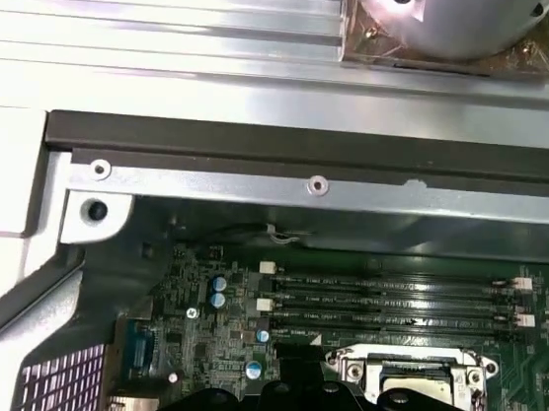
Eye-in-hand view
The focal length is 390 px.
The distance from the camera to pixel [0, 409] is 0.091m.
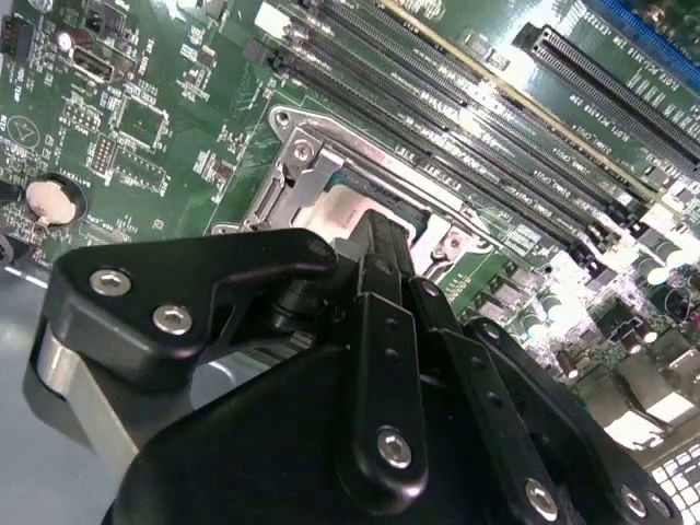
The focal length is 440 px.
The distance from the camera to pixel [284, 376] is 0.079m.
